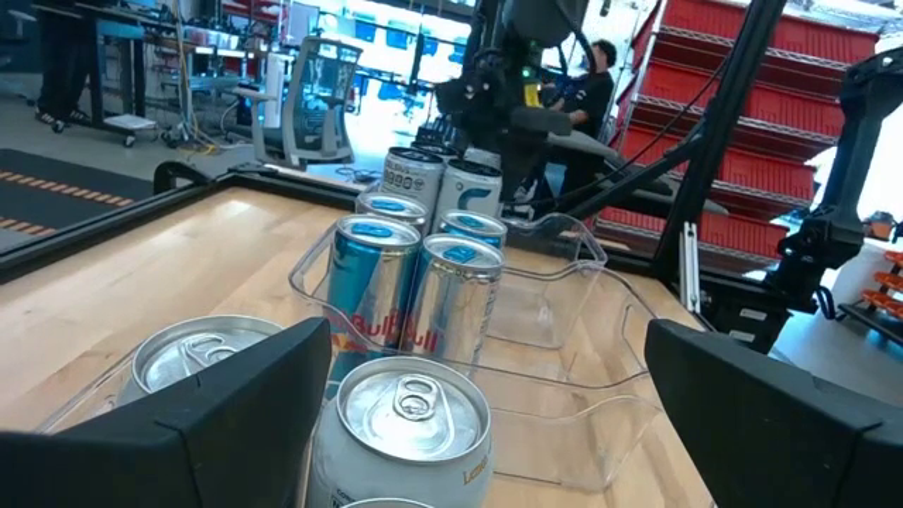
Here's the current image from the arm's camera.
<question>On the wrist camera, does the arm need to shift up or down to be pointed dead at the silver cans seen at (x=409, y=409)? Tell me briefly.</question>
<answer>Down, as the camera sees it.</answer>
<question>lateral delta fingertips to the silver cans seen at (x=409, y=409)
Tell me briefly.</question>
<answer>2.7 cm to the left, more or less.</answer>
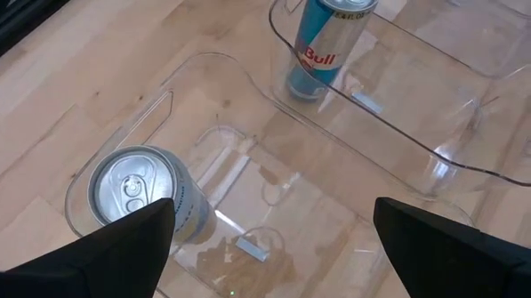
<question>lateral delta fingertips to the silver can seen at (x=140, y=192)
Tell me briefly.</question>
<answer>7.8 cm to the left, more or less.</answer>
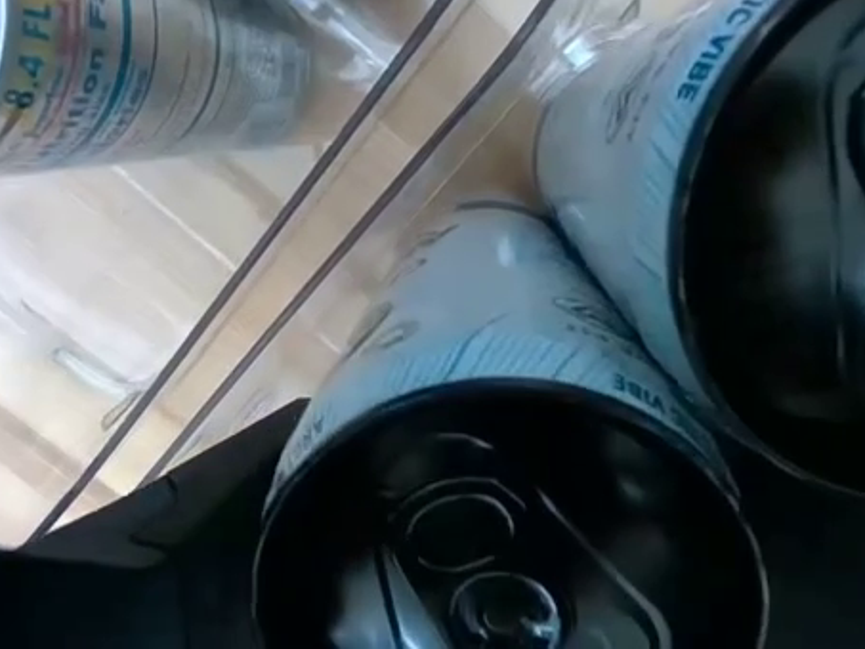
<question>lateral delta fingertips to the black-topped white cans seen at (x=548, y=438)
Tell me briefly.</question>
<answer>0.3 cm to the right, more or less.</answer>
